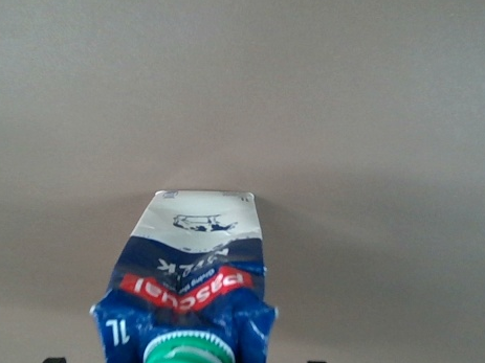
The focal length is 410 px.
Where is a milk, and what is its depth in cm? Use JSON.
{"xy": [195, 285], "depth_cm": 15.9}
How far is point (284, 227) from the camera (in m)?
0.317
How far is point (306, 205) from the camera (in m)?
0.311
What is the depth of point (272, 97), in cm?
29.0
